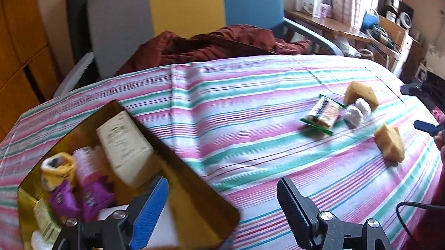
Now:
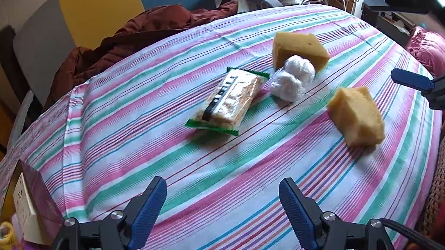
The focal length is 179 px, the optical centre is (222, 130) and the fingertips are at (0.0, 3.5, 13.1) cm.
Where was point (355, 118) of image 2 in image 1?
[390, 141]
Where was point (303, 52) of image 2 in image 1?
[365, 97]
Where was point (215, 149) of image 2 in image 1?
[316, 140]
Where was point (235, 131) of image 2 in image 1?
[331, 132]
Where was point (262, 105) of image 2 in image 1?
[339, 123]
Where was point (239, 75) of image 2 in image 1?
[329, 101]
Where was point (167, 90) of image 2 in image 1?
[278, 95]
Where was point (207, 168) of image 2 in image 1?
[314, 149]
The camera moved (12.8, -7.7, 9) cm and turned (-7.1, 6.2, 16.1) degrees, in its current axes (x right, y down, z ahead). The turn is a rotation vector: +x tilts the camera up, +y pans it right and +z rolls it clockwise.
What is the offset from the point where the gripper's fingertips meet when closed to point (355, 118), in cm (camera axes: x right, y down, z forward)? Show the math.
In image 1: (390, 141)
Lens distortion: too large to triangulate
Estimated depth ≈ 15.0 cm
Right of the camera ≈ 14.0 cm
Down from the camera ≈ -1.2 cm
Offset = (right, down, depth) - fingertips = (14.0, -1.2, 15.0) - (0.0, 3.5, 13.1) = (14.0, -4.7, 1.9) cm
Between the fingers? no
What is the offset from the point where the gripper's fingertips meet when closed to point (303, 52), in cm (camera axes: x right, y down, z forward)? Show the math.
In image 1: (365, 97)
Lens distortion: too large to triangulate
Estimated depth ≈ 20.7 cm
Right of the camera ≈ 11.0 cm
Down from the camera ≈ -10.5 cm
Offset = (right, down, depth) - fingertips = (11.0, -10.5, 20.7) - (0.0, 3.5, 13.1) = (11.0, -14.0, 7.6) cm
Between the fingers? no
